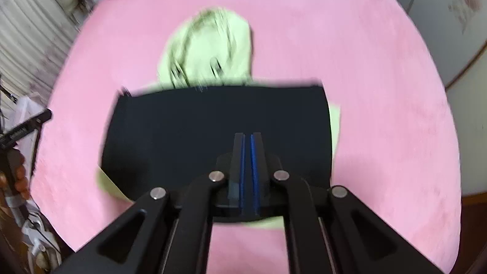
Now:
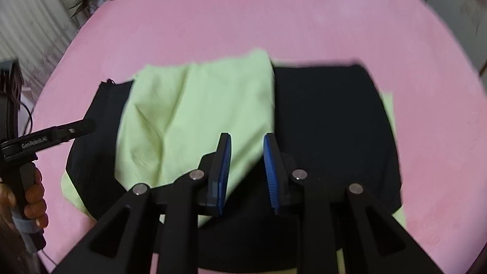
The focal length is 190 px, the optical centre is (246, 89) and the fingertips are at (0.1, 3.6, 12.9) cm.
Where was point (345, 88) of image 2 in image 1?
[302, 105]
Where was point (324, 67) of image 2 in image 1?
[289, 88]
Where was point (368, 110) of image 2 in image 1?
[316, 123]
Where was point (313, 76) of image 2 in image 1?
[279, 94]
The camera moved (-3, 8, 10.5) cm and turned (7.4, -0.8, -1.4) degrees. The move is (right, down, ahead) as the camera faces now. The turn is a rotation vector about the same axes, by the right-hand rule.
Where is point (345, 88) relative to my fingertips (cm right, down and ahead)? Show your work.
Match in image 1: (302, 105)
Lens distortion: large, but it has little effect on this depth
With the camera's turn undone = (302, 105) rotated by (-7.4, 0.8, 1.4) degrees = (305, 132)
Shift in y = 132 - 88 = 44 px
Pixels from centre = 132 - 89 = 43 px
Depth = (focal length * move down - pixels from centre * move ahead) / shift = (190 * 8 - 43 * 10.5) / 44 = (1520 - 451.5) / 44 = 1068.5 / 44 = 24.3 cm
Right of the camera ≈ 14.1 cm
Down from the camera ≈ -0.1 cm
From the fingertips = (right, down, depth) - fingertips = (14.1, -0.1, 24.3) - (0.1, 3.6, 12.9) = (14.0, -3.7, 11.4) cm
Between the fingers? no
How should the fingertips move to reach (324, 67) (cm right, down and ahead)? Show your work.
Match in image 1: (289, 88)
Lens distortion: small
With the camera's turn undone = (289, 88) rotated by (-7.4, 0.8, 1.4) degrees = (292, 114)
Shift in y = 114 - 67 = 47 px
Pixels from centre = 114 - 89 = 25 px
Depth = (focal length * move down - pixels from centre * move ahead) / shift = (190 * 8 - 25 * 10.5) / 47 = (1520 - 262.5) / 47 = 1257.5 / 47 = 26.8 cm
Right of the camera ≈ 11.9 cm
Down from the camera ≈ -3.3 cm
From the fingertips = (right, down, depth) - fingertips = (11.9, -3.3, 26.8) - (0.1, 3.6, 12.9) = (11.8, -6.9, 13.9) cm
Between the fingers? no
